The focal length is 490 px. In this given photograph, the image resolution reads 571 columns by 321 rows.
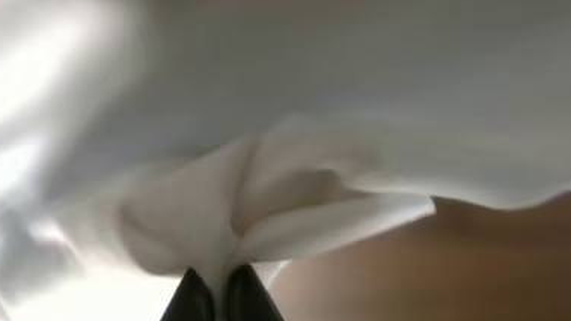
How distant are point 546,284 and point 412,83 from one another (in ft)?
0.334

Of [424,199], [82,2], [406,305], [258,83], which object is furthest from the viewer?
[406,305]

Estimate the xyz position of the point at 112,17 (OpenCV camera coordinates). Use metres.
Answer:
(-0.048, -0.039, 0.127)

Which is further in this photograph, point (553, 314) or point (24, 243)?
point (553, 314)

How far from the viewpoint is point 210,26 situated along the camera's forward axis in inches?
5.32

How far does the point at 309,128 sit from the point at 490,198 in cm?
6.9

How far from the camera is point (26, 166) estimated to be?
14.2 centimetres

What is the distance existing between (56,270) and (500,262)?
0.158m

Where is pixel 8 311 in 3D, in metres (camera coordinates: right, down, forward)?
(-0.098, 0.054, 0.164)

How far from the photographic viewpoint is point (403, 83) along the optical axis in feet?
0.504

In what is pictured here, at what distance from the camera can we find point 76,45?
0.129 metres

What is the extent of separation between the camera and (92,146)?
0.144 metres

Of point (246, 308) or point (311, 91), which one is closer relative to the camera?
point (246, 308)

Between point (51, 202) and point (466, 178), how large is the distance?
0.446ft

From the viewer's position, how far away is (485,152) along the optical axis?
17.0 centimetres

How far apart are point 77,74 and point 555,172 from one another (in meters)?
0.158

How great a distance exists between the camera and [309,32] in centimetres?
14.2

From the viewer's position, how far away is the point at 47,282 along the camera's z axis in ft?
0.525

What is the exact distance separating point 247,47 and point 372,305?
10.9cm

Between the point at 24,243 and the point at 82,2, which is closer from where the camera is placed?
the point at 82,2

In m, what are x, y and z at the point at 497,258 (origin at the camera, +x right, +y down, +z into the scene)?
(0.075, 0.035, 0.191)

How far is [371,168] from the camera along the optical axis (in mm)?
163

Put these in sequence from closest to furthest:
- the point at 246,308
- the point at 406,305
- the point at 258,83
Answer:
the point at 246,308, the point at 258,83, the point at 406,305
